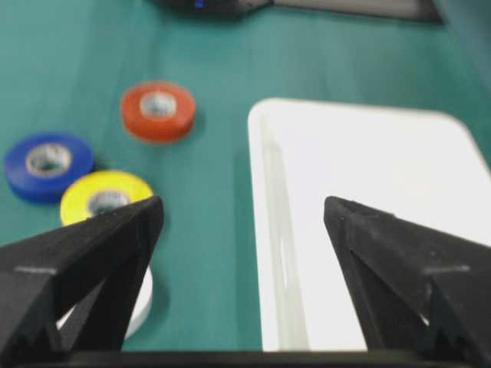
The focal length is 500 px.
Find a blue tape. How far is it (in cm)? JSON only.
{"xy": [40, 169], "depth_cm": 43.9}
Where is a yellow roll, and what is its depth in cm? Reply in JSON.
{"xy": [103, 191], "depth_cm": 41.8}
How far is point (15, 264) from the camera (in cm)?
9.1
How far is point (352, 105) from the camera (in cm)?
57.8
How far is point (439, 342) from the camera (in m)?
0.083
